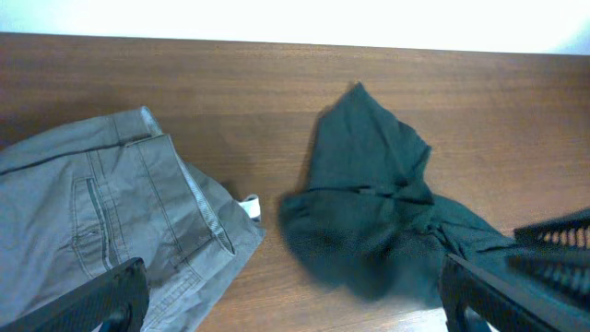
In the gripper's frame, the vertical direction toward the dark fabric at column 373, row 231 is down.
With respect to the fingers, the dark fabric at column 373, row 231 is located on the right.
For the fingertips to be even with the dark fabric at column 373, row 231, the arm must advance 12.1 inches.
